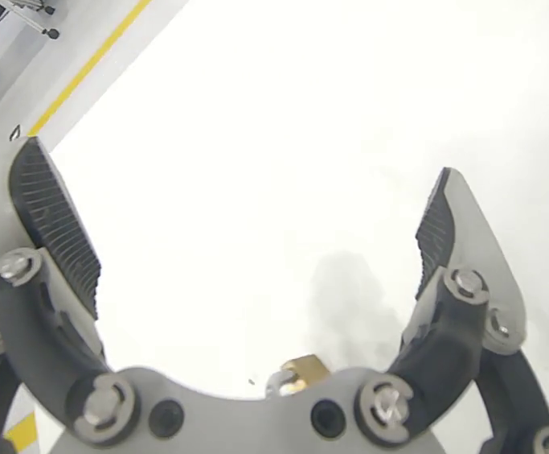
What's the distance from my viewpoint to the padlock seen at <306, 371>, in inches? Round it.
The padlock seen at <306, 371> sits about 9 inches away.

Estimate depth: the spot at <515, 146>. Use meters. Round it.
Approximately 0.20 meters.

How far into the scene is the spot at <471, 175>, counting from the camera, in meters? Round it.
Depth: 0.21 meters.

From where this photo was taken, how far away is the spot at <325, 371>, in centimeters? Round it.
Maybe 23 centimeters.

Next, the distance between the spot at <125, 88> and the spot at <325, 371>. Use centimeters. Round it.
Just about 34 centimeters.

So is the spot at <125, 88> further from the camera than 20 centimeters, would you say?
Yes.

